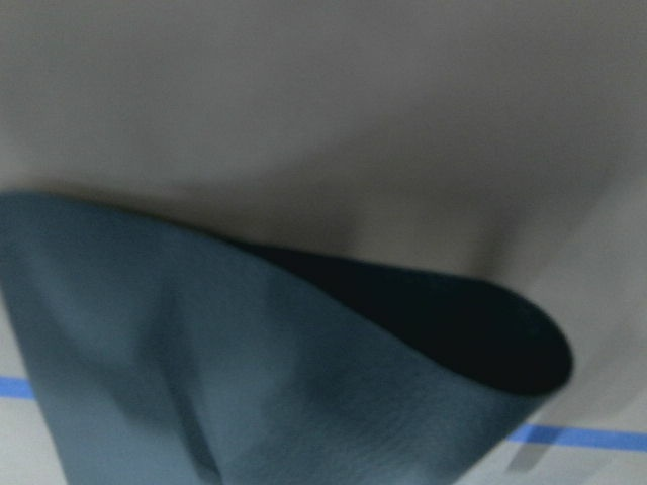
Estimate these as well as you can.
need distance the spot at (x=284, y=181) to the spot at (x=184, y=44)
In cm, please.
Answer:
roughly 2.8 cm
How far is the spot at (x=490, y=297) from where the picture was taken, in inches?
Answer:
The depth is 4.0 in.
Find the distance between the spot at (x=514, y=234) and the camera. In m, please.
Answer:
0.091 m, roughly.
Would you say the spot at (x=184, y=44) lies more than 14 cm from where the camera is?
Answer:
No.
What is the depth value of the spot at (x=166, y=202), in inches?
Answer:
About 3.5 in from the camera.
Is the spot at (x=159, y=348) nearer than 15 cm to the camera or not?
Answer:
Yes.
